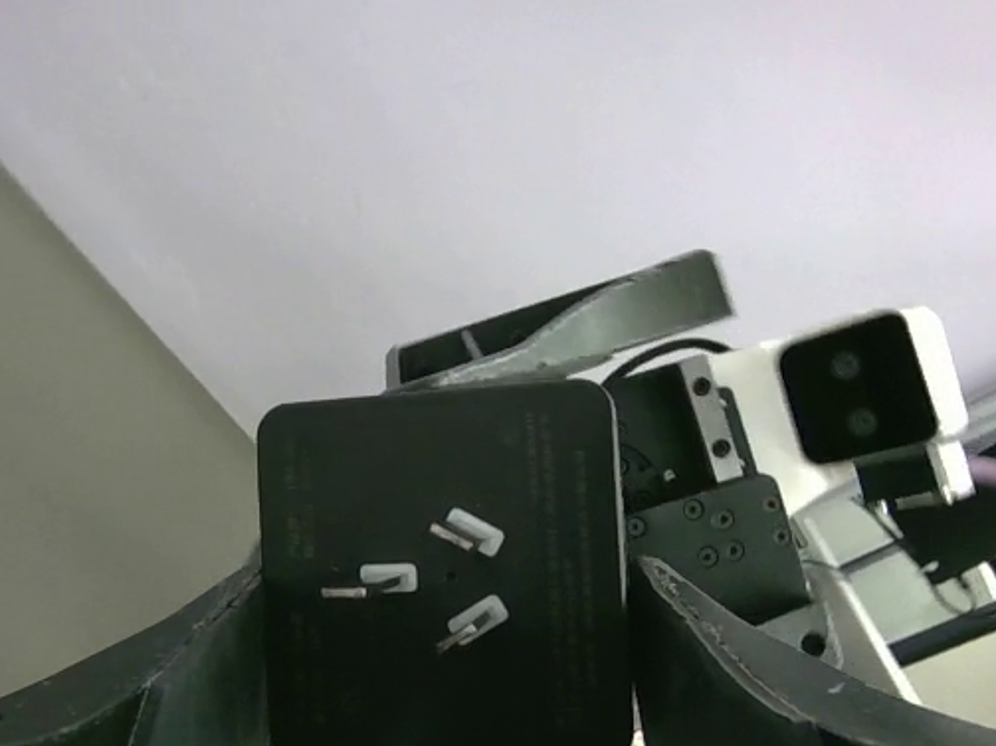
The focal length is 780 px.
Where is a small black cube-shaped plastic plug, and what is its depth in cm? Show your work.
Pixel: (444, 574)
Opposite edges: (267, 591), (624, 569)
Size in the image = sqrt((624 - 267)^2 + (591 - 569)^2) = 358 px
Real size ≈ 5.9 cm
Distance = focal length * real size / size in the image = 780 * 5.9 / 358 = 12.9 cm
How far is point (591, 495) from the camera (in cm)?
12.0
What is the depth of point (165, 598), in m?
0.573
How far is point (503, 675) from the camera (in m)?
0.121
